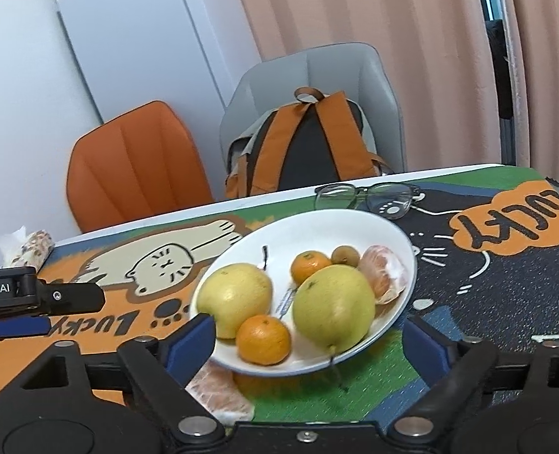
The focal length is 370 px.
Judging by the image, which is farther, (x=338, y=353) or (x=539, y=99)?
(x=539, y=99)

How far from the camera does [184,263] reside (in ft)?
1.59

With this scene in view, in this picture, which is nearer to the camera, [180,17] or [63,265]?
[63,265]

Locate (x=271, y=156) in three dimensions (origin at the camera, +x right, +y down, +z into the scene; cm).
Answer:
(-1.9, -15.4, 78.9)

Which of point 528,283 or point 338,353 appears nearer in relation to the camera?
point 338,353

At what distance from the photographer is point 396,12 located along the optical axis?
48.43 inches

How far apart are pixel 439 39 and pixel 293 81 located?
0.80 metres

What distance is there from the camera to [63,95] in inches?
42.79

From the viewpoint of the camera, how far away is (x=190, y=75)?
1.09 m

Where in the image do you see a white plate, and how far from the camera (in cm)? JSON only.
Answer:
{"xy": [395, 232], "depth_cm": 32.5}

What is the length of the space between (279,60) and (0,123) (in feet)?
2.81

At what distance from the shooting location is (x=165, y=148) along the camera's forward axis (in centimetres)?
111.9

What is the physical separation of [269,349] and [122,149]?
42.54 inches

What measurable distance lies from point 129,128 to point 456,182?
1053 mm

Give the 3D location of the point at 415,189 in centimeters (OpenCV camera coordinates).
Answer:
(16.2, -4.6, 42.0)

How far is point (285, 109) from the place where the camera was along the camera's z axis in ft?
2.72

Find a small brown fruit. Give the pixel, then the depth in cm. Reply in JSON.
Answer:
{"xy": [346, 255], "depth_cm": 34.0}

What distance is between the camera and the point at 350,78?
2.561ft

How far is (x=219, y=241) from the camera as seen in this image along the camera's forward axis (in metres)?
0.50
